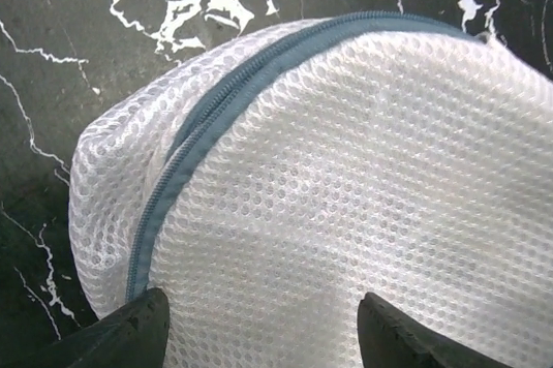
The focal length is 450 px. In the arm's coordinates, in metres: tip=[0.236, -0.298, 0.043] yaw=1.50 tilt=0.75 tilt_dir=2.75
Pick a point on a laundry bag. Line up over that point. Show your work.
Laundry bag: at (354, 157)
Spot straight below the gripper: (260, 300)
Offset right in the image ≈ 0.027 m
Offset up in the image ≈ 0.047 m
Image right, in the arm's axes = (cos(yaw), sin(yaw)) = (cos(1.50), sin(1.50)) = (0.071, 0.997)
Image up, in the arm's axes = (-sin(yaw), cos(yaw)) = (-0.997, 0.071)
Move = offset right · image right + offset up · image up = 0.027 · (0.071, 0.997) + 0.047 · (-0.997, 0.071) = (-0.045, 0.030) m
New position = tip + move = (0.236, -0.298) + (-0.045, 0.030) = (0.191, -0.268) m
Length of the move = √((-0.045)² + 0.030²) = 0.054 m
Lined up already (within 0.02 m)? 0.054 ≥ 0.02, so no
